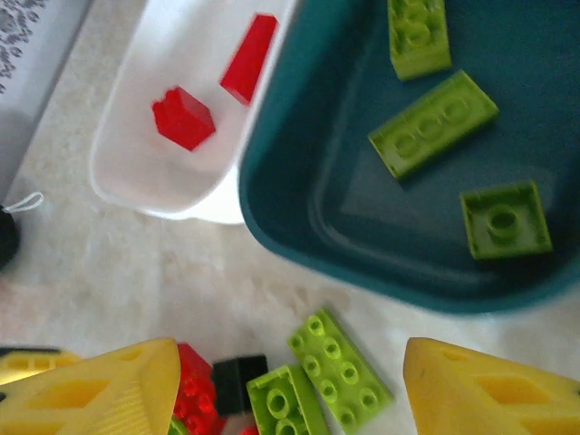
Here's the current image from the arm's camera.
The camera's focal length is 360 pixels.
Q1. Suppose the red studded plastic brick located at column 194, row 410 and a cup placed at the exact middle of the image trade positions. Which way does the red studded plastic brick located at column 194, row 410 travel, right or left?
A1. right

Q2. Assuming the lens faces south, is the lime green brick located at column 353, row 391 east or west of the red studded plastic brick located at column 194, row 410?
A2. west

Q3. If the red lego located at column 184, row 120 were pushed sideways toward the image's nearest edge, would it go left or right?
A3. left

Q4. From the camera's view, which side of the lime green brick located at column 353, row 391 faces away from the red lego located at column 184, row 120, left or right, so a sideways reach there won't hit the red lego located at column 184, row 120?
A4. right

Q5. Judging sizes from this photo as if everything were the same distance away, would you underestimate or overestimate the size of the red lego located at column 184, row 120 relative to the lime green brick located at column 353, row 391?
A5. underestimate

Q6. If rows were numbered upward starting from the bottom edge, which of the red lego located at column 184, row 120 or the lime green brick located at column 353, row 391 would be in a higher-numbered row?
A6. the red lego

